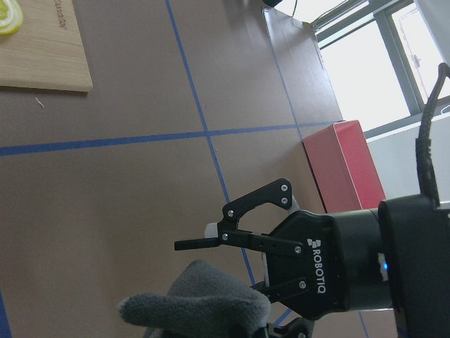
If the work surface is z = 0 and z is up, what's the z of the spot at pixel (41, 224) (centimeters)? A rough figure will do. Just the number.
0
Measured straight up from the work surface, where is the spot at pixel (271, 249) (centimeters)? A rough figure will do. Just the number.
27
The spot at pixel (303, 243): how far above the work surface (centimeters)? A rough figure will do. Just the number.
29
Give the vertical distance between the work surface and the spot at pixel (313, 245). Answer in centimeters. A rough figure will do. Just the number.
30
